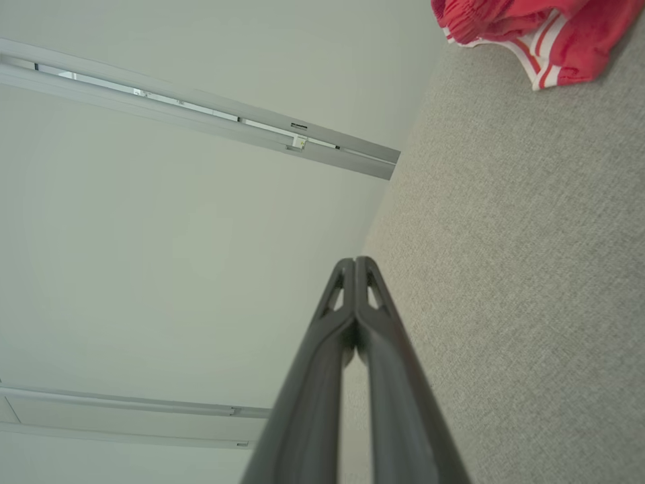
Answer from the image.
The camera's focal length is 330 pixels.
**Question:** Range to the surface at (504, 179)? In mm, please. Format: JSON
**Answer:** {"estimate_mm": 216}

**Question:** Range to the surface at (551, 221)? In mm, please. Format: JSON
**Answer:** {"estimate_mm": 173}

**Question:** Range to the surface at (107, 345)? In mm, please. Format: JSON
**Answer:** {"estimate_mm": 902}

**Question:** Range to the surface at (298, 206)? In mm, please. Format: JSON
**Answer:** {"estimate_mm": 732}

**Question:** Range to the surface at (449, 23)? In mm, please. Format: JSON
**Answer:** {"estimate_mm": 192}

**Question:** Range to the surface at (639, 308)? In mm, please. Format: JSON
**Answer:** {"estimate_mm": 125}

